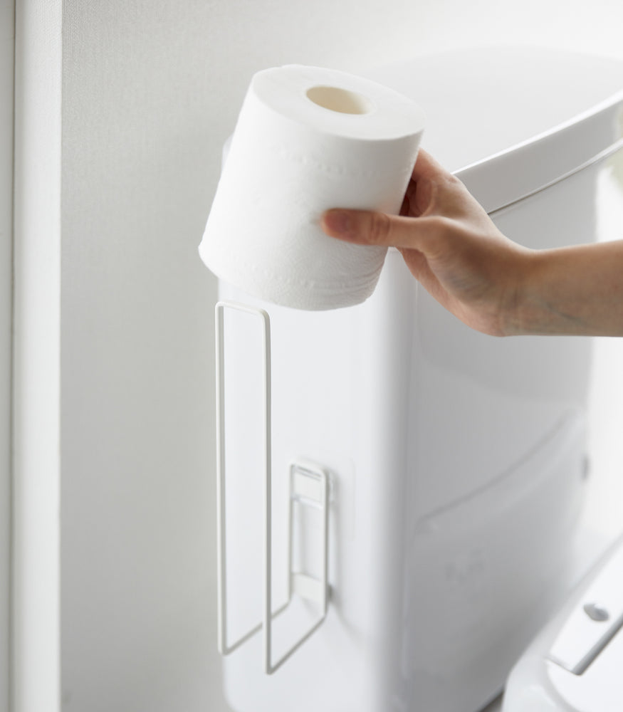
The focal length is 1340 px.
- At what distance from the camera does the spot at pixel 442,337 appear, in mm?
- approx. 883 millimetres
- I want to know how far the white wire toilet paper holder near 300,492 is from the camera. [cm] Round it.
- approx. 95 centimetres
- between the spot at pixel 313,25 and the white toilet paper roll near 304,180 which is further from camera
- the spot at pixel 313,25
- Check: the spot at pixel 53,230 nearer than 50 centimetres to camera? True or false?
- false
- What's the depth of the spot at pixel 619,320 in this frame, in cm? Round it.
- approx. 75 centimetres
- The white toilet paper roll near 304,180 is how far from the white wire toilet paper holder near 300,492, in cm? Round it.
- approx. 32 centimetres
